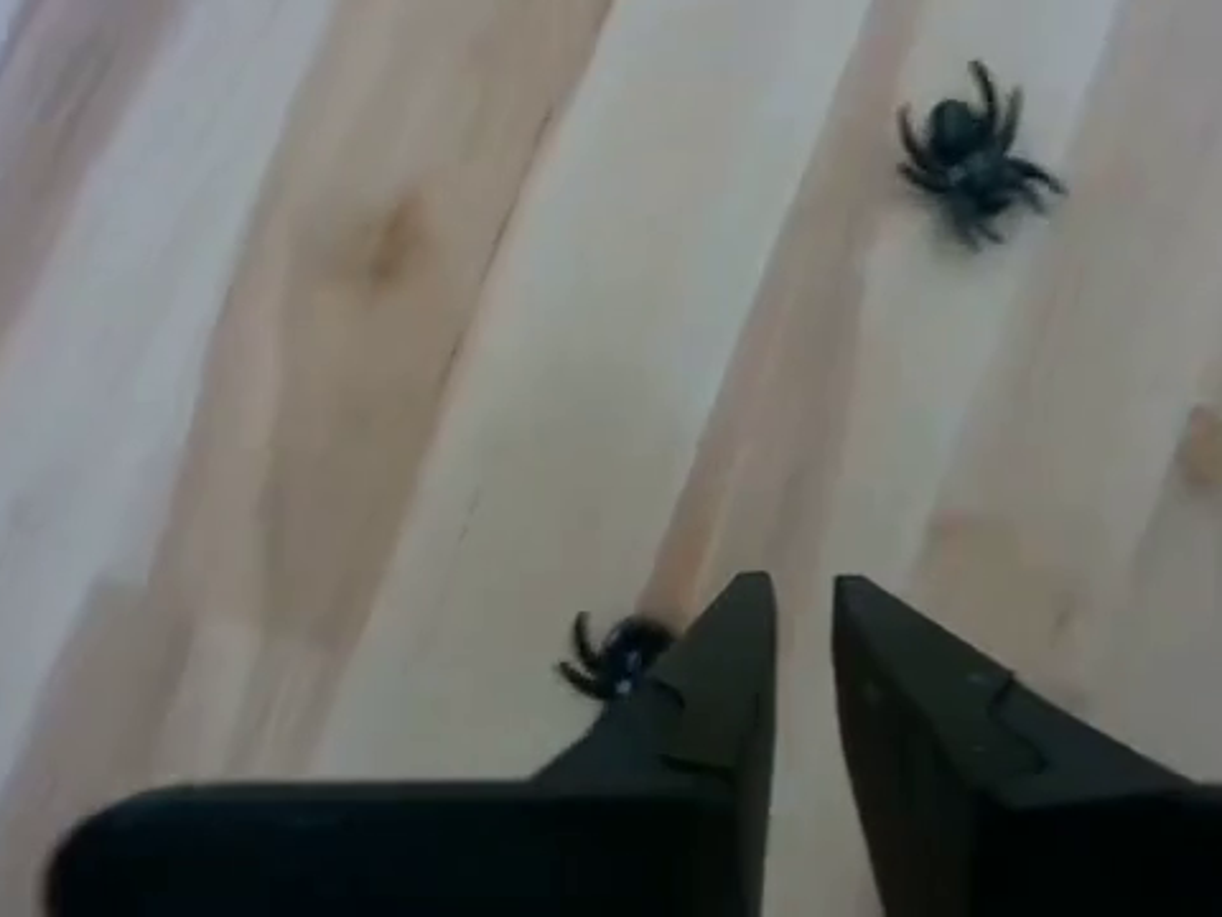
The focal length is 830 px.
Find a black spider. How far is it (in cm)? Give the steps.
Location: (612, 663)
Edges: (590, 697), (630, 617)
Size in pixels = sqrt((630 - 590)^2 + (697 - 617)^2) = 89 px
True size: about 1.6 cm
Depth = focal length * true size / size in pixels = 830 * 1.6 / 89 = 14.9 cm
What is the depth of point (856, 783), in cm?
9.4
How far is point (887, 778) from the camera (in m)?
0.082
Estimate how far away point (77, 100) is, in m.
0.134
